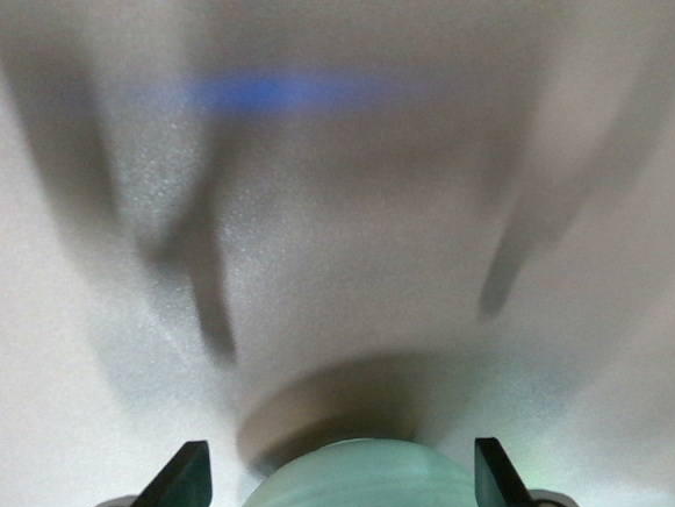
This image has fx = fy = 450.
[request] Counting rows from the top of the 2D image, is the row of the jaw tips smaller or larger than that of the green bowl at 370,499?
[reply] Smaller.
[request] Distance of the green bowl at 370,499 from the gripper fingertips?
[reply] Approx. 0.8 in.
